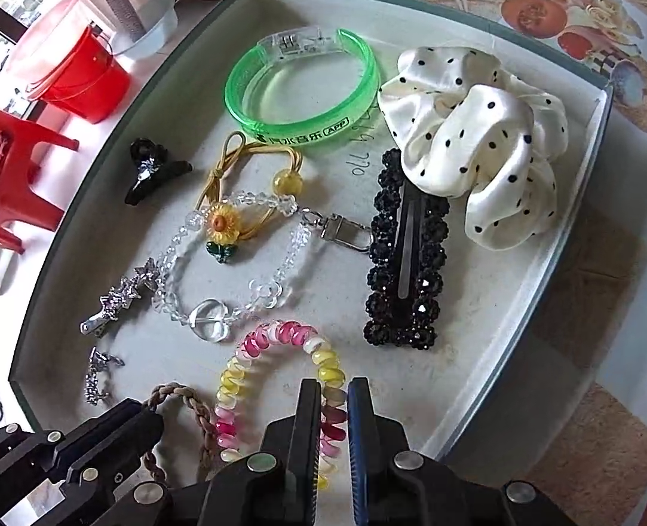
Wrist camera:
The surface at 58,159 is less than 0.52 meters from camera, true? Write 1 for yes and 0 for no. 0
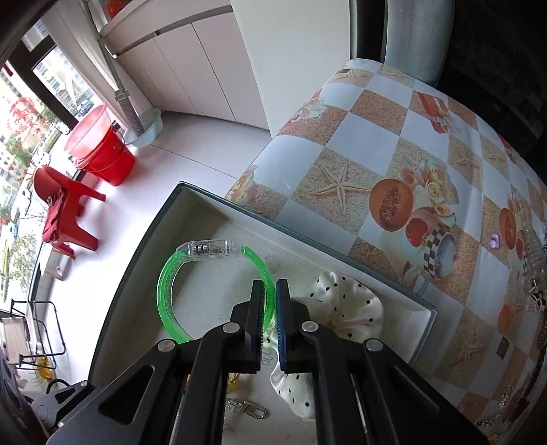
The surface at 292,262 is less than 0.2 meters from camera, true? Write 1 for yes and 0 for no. 1
